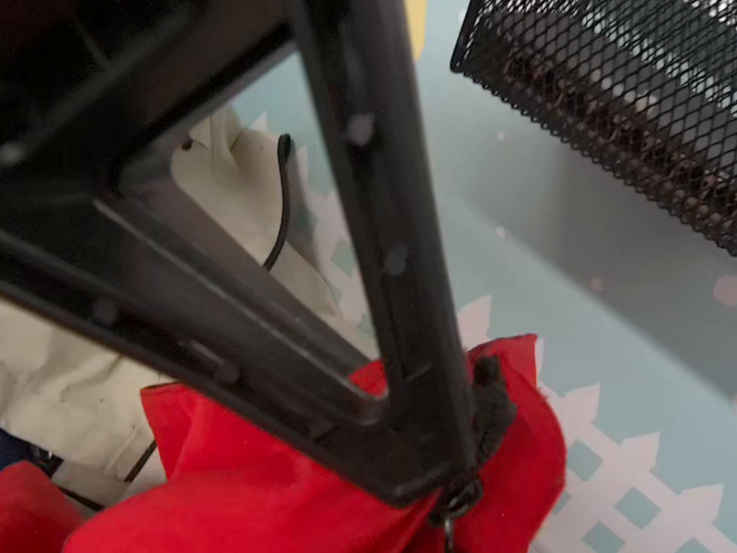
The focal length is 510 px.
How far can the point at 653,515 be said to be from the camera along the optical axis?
1.338ft

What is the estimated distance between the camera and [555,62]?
8.81 inches

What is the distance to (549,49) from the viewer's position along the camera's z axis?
225mm

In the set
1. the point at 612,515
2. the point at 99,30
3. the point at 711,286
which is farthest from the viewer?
the point at 612,515

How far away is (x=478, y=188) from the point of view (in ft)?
1.48

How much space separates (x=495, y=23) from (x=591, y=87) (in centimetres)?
5.2

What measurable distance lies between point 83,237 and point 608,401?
44.0 centimetres

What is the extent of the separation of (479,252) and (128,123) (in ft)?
1.37

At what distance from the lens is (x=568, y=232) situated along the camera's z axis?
41.0 centimetres

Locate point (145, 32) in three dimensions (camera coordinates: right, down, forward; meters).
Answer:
(-0.023, -0.024, 0.060)

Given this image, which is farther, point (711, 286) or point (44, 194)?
point (711, 286)

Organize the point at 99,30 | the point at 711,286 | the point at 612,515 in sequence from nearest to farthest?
1. the point at 99,30
2. the point at 711,286
3. the point at 612,515

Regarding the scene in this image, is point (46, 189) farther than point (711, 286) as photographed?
No

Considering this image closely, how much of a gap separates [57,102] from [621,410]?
0.45 meters

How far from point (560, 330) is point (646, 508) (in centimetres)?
17.1

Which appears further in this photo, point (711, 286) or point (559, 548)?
point (559, 548)

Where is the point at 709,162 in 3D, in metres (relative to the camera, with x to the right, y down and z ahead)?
(0.143, -0.045, 0.195)

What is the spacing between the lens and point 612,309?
39.9 centimetres

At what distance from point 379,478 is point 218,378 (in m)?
0.03

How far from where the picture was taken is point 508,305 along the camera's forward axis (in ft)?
1.49

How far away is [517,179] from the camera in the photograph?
1.405 feet

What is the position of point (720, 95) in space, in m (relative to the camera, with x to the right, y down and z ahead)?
(0.142, -0.068, 0.189)

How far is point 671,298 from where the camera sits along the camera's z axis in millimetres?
369
